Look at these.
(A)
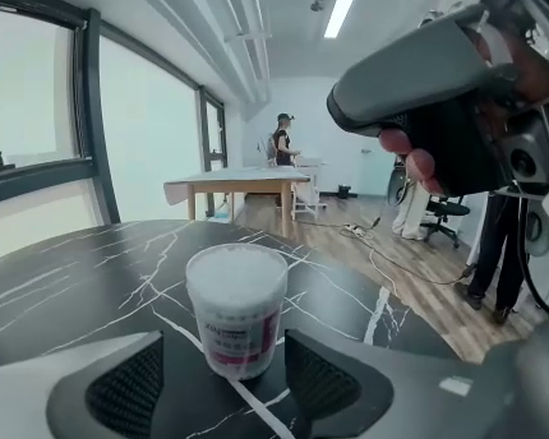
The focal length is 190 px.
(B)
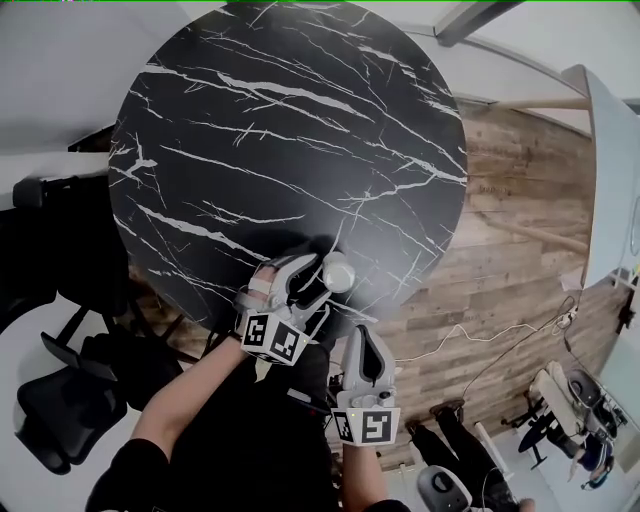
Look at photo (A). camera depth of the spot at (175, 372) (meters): 0.10
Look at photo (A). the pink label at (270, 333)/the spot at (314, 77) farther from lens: spot at (314, 77)
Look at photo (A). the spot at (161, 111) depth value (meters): 1.36
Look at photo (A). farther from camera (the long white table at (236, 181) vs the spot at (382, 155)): spot at (382, 155)
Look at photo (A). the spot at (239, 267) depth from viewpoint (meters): 0.10
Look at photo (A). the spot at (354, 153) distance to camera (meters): 4.08
